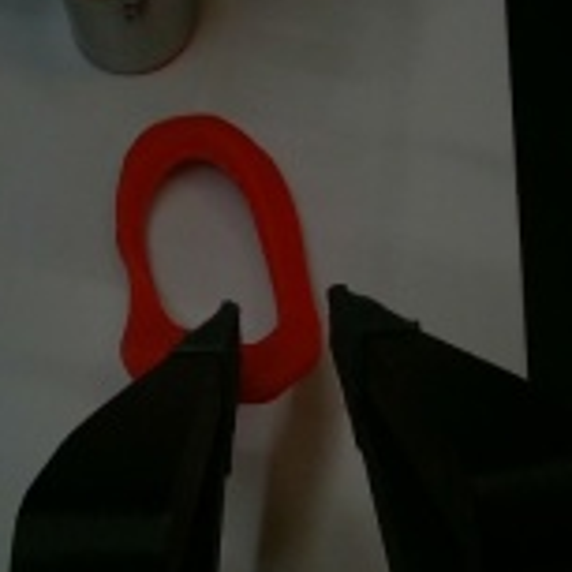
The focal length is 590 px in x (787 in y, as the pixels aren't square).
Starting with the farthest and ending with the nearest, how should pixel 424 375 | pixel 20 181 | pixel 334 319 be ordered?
pixel 20 181 > pixel 334 319 > pixel 424 375

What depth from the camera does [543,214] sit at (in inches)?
8.64

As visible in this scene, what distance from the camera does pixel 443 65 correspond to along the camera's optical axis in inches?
9.55

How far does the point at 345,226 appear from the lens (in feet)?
0.694

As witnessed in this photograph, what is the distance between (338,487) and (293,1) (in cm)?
15.7

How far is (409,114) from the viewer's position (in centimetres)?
23.2

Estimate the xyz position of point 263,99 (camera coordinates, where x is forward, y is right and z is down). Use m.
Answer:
(0.231, -0.009, -0.056)

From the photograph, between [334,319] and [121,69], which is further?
[121,69]

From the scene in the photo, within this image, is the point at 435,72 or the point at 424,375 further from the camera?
the point at 435,72

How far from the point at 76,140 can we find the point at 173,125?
0.040 meters

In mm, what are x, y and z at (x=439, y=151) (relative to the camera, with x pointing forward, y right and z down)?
(226, 59, -39)

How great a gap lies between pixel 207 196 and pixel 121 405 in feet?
0.412

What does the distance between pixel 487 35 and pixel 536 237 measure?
3.01 inches

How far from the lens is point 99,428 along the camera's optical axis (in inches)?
3.49

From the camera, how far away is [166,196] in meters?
0.213

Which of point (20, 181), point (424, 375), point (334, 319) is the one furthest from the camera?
point (20, 181)

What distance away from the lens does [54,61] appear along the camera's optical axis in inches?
9.19

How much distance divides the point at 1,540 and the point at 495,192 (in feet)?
0.613

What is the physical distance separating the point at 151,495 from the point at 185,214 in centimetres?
14.3

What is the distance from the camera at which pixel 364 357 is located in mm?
116

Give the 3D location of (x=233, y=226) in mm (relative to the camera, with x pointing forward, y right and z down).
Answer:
(211, -19, -16)

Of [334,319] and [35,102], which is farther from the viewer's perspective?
[35,102]

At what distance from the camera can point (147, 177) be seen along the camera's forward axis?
207 millimetres
